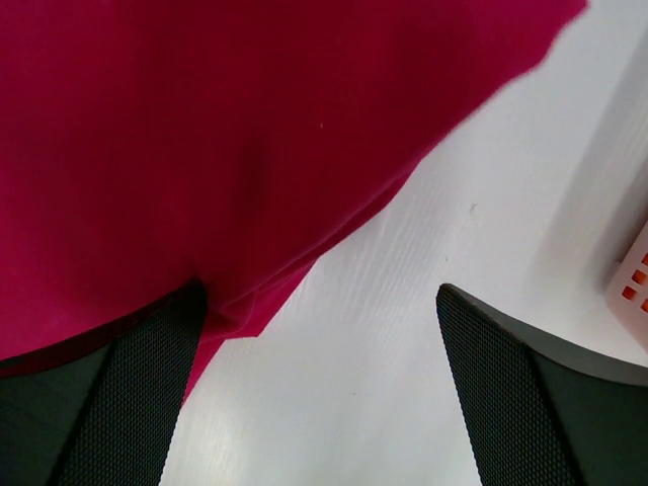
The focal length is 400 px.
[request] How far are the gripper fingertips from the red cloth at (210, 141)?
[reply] 0.065 metres
